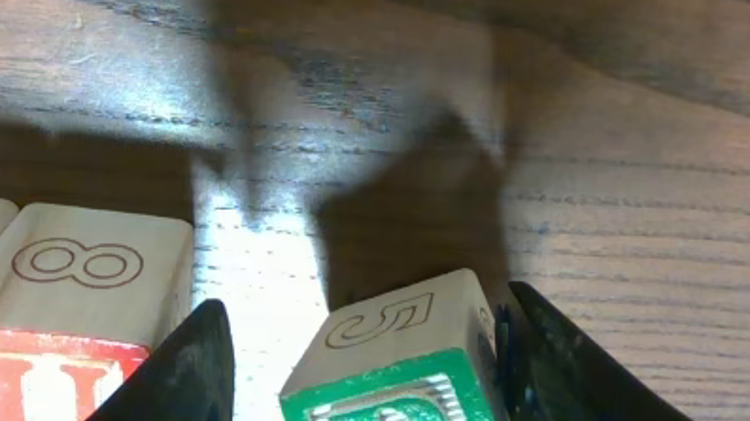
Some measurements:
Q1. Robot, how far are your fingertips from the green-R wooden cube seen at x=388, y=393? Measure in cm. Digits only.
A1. 1

